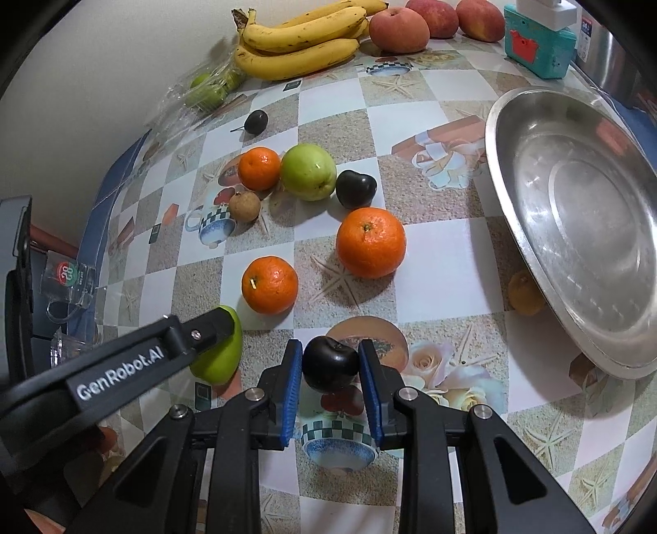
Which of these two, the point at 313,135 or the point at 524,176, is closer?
the point at 524,176

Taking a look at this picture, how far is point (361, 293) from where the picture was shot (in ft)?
0.493

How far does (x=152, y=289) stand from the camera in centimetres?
22.2

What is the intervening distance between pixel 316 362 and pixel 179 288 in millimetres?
165

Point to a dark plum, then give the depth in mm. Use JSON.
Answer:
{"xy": [329, 363], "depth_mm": 110}

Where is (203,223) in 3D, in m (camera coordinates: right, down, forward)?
(-0.117, -0.056, 0.214)

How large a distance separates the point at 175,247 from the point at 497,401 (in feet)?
0.969

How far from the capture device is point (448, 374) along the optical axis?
0.397 feet

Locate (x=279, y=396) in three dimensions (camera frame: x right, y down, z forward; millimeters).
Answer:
(-16, 38, 76)

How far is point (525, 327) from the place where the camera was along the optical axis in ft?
0.364

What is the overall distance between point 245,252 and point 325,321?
0.278 feet

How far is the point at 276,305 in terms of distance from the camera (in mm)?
143

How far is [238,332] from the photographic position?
6.00 inches

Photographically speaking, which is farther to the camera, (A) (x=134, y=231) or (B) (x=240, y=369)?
(A) (x=134, y=231)

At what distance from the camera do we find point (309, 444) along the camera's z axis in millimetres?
134

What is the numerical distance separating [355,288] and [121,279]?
31.3cm

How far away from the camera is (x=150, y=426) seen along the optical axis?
0.599ft

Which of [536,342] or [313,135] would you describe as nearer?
[536,342]
